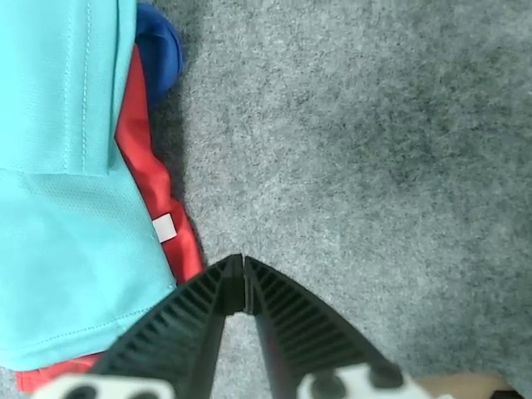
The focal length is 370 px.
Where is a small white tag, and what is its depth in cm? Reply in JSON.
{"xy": [165, 227], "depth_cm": 20.3}
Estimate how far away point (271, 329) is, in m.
0.094
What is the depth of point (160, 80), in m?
0.192
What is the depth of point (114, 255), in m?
0.190
